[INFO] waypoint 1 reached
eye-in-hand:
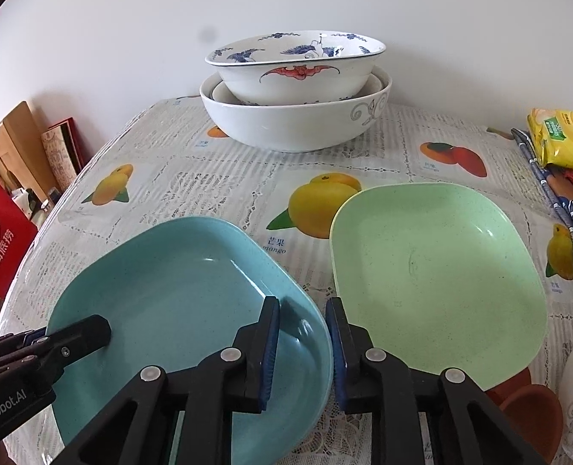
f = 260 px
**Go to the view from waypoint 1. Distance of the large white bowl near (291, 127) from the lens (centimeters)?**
Somewhere near 19.6cm.

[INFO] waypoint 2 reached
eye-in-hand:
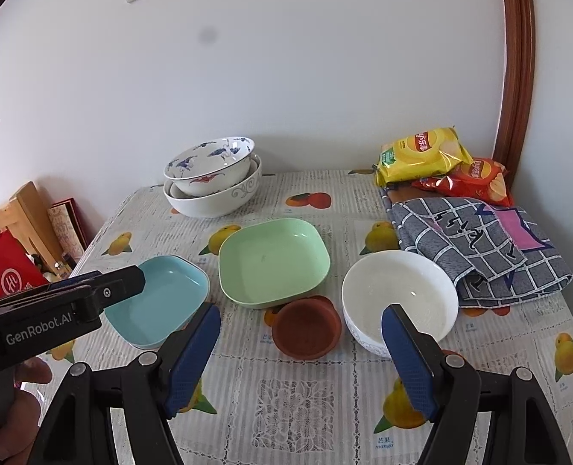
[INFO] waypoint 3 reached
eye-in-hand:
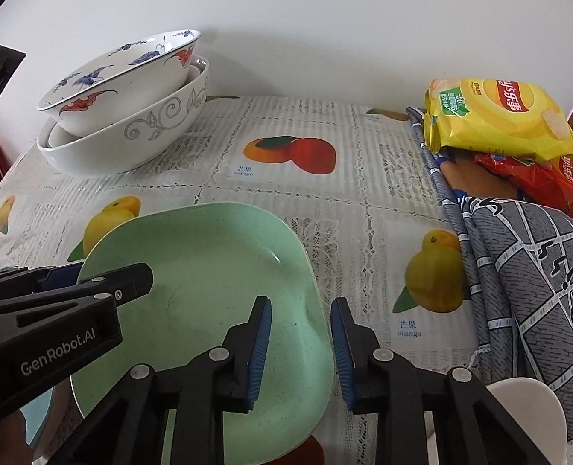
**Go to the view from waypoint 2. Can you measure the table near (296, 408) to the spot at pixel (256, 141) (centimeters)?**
Close to 51.4cm.

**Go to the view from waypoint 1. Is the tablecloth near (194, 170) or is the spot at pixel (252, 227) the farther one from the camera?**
It would be the tablecloth near (194, 170).

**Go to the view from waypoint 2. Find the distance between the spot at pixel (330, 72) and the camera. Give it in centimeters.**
Depth: 45.6cm.

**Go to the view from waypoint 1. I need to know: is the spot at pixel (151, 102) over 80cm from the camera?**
Nope.

